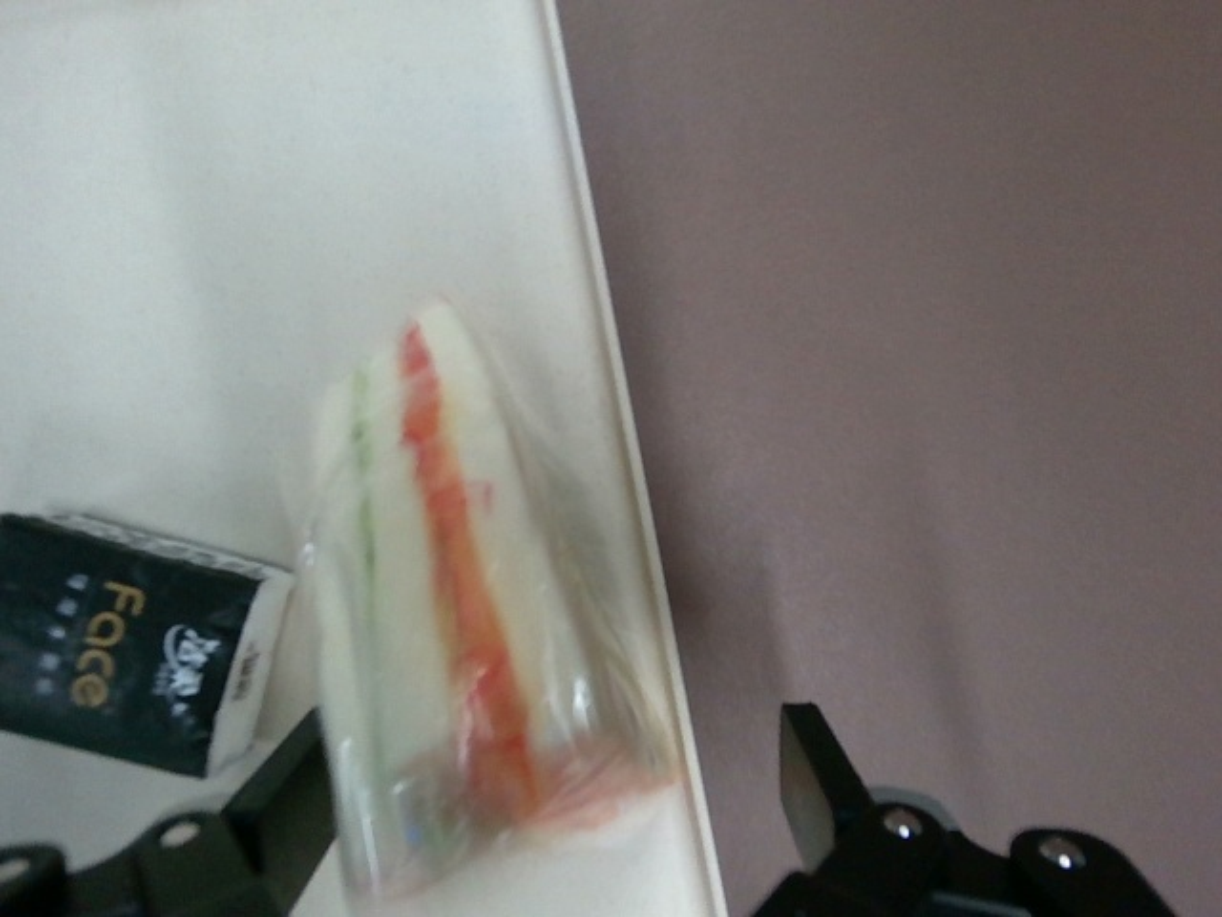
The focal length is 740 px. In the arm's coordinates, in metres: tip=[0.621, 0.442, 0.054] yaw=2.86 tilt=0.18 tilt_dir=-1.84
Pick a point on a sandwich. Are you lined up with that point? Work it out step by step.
Sandwich: at (468, 631)
Where the gripper would land: (573, 712)
Offset right in the image ≈ -0.022 m
Offset up in the image ≈ 0.018 m
Image right, in the arm's axes = (cos(yaw), sin(yaw)) = (cos(2.86), sin(2.86)) = (-0.961, 0.278)
Image up, in the arm's axes = (-sin(yaw), cos(yaw)) = (-0.278, -0.961)
Move = offset right * image right + offset up * image up = -0.022 * (-0.961, 0.278) + 0.018 * (-0.278, -0.961) = (0.016, -0.023) m
Goal = tip + move = (0.621, 0.442) + (0.016, -0.023) = (0.637, 0.419) m
Length of the move = sqrt(0.016^2 + (-0.023)^2) = 0.028 m
Lined up (within 0.02 m)? 0.028 >= 0.02, so no
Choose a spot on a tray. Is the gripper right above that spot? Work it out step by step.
Tray: at (193, 230)
Where the gripper would land: (573, 712)
Offset right in the image ≈ -0.118 m
Offset up in the image ≈ 0.128 m
Image right, in the arm's axes = (cos(yaw), sin(yaw)) = (cos(2.86), sin(2.86)) = (-0.961, 0.278)
Image up, in the arm's axes = (-sin(yaw), cos(yaw)) = (-0.278, -0.961)
Move = offset right * image right + offset up * image up = -0.118 * (-0.961, 0.278) + 0.128 * (-0.278, -0.961) = (0.078, -0.156) m
Goal = tip + move = (0.621, 0.442) + (0.078, -0.156) = (0.699, 0.286) m
Length of the move = sqrt(0.078^2 + (-0.156)^2) = 0.174 m
Lined up (within 0.02 m)? 0.174 >= 0.02, so no
